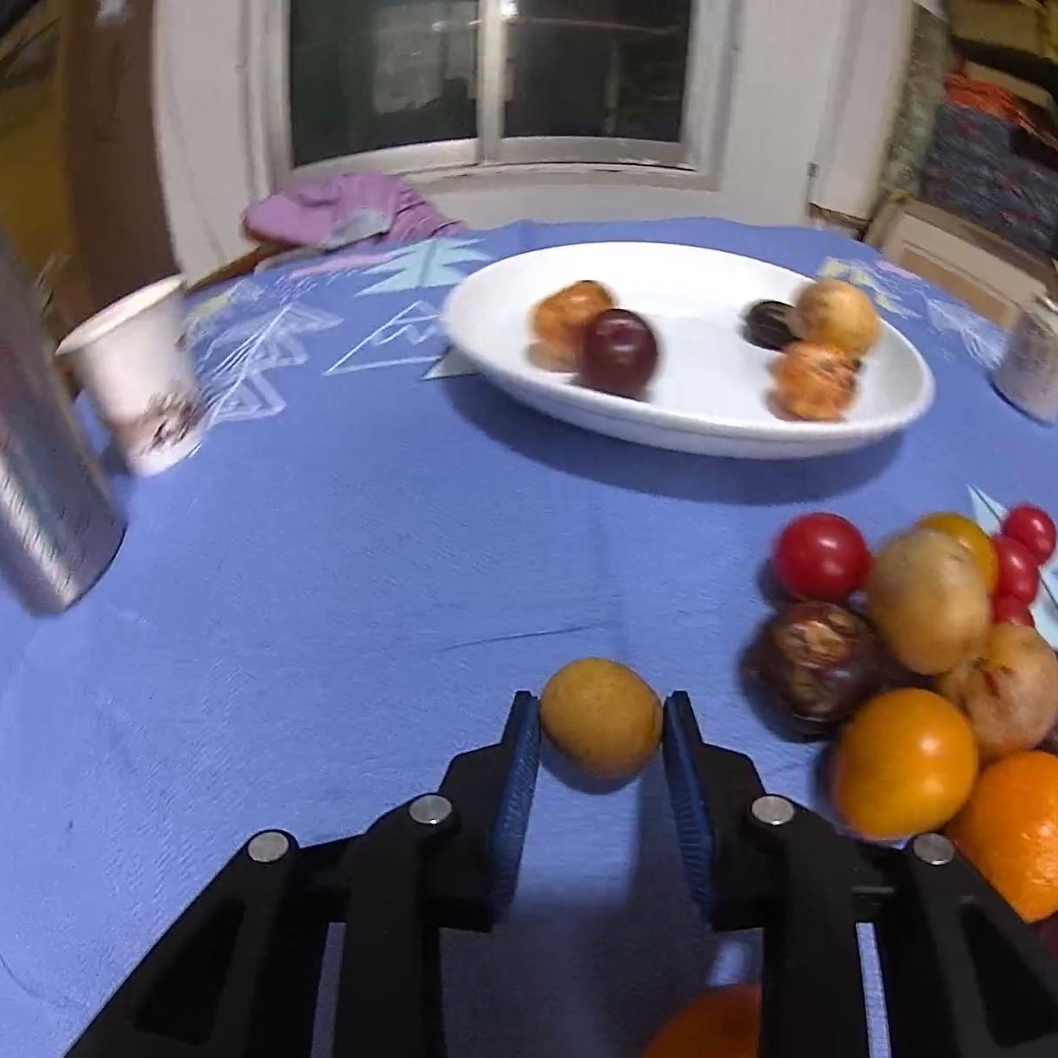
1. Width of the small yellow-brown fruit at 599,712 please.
2.8 centimeters.
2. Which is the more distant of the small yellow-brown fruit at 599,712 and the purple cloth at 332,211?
The purple cloth.
